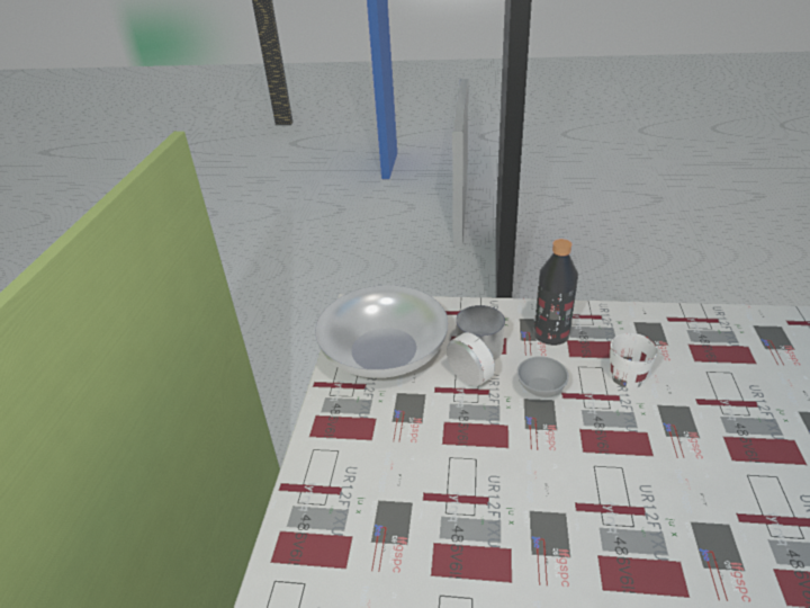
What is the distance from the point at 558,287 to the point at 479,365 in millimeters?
189 mm
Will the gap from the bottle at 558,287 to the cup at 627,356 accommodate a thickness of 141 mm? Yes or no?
no
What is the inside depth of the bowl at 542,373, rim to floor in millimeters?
29 mm
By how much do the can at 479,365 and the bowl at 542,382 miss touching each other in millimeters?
35 mm
